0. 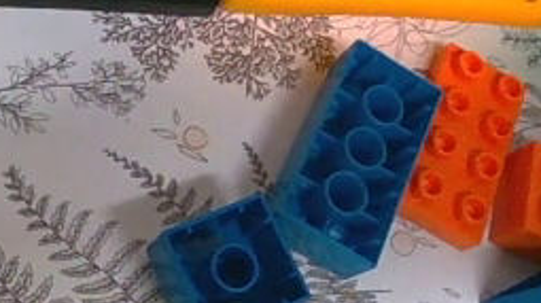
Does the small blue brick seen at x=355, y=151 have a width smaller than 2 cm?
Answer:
no
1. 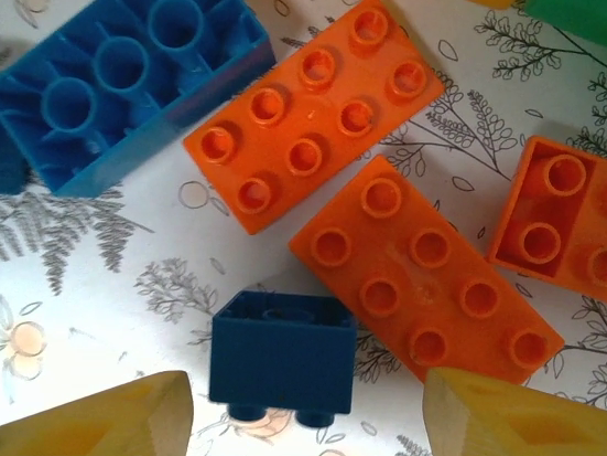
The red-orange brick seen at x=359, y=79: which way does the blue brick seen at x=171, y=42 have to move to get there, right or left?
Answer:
right
